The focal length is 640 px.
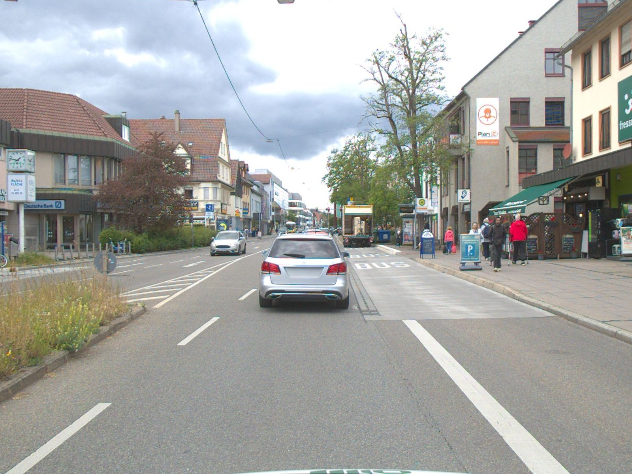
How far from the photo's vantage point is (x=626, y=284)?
14.7 m

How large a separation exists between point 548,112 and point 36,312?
40.4 meters

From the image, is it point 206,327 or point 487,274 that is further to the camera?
point 487,274

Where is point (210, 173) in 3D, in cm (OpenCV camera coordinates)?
(-1304, -750, 7924)

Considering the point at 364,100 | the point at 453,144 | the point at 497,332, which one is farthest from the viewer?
the point at 453,144

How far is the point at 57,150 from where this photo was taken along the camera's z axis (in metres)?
47.1

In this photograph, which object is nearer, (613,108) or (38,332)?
(38,332)

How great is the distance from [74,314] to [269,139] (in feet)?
148

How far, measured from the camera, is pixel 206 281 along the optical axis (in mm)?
19003

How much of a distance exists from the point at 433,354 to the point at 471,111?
121ft

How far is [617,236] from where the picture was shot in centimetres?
2381

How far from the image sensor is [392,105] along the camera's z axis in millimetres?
45210

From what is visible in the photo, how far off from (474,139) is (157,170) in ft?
74.5

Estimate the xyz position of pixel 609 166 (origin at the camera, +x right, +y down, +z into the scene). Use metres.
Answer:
(10.44, -2.40, 22.50)

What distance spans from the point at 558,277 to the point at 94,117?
43.6 metres

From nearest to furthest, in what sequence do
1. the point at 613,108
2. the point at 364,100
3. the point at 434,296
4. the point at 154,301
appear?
1. the point at 154,301
2. the point at 434,296
3. the point at 613,108
4. the point at 364,100

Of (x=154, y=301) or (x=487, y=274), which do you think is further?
(x=487, y=274)

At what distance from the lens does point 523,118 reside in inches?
1826

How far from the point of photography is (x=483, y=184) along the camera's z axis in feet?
140

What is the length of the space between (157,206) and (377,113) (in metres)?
16.6

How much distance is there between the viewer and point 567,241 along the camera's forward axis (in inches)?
1041

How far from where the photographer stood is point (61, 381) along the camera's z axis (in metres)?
6.67

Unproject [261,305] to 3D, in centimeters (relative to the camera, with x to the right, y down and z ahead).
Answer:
(-108, 129, 1273)
